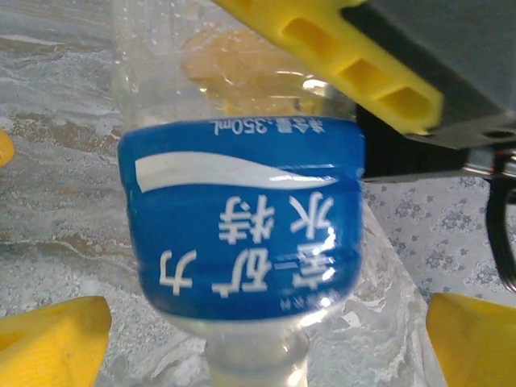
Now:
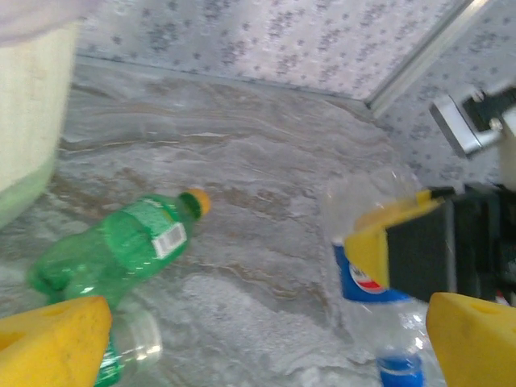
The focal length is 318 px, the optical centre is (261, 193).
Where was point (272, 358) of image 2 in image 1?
[132, 360]
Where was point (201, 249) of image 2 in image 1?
[7, 218]
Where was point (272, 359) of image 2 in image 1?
[131, 362]
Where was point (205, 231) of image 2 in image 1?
[14, 190]
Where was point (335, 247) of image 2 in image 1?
moved
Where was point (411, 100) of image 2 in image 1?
hidden
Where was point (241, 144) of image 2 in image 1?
[85, 60]
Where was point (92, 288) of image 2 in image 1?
out of view
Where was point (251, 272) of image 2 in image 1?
[99, 244]
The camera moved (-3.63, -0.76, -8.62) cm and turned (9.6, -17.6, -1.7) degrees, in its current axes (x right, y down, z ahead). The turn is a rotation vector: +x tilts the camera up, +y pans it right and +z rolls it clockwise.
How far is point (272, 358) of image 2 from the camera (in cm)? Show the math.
Match in image 1: (132, 360)
Lens distortion: small
With the camera's turn undone = (132, 360) rotated by (-9.6, 17.6, 1.7) degrees = (223, 416)
Disparity in y = 416 - 358 = 58 px
Pixels from centre = 416 - 193 = 223 px
Depth = (focal length * move down - pixels from centre * move ahead) / disparity = (318 * (-0.76) - 223 * (-8.62)) / 58 = (-241.68 - (-1922.26)) / 58 = 1680.58 / 58 = 29.0 cm
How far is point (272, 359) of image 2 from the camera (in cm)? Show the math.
Match in image 1: (131, 362)
Lens distortion: small
With the camera's turn undone = (131, 362) rotated by (-9.6, 17.6, 1.7) degrees = (222, 418)
Disparity in y = 418 - 359 = 59 px
Pixels from centre = 418 - 193 = 225 px
Depth = (focal length * move down - pixels from centre * move ahead) / disparity = (318 * (-0.76) - 225 * (-8.62)) / 59 = (-241.68 - (-1939.5)) / 59 = 1697.82 / 59 = 28.8 cm
